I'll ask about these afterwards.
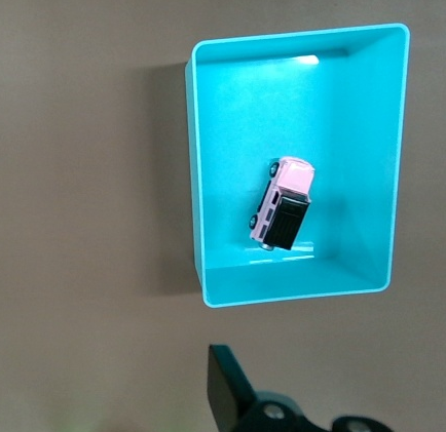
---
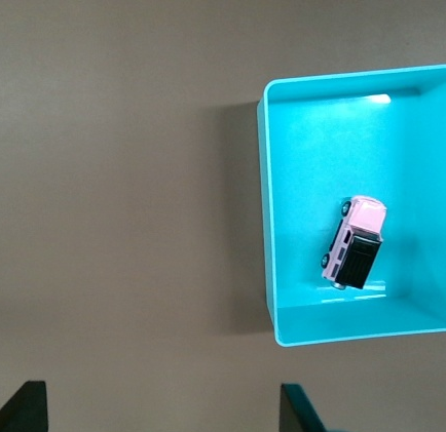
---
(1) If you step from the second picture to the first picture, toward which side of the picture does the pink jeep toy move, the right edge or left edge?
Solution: left edge
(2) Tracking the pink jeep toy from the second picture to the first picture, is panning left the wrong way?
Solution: no
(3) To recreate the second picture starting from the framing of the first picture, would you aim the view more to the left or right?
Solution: left
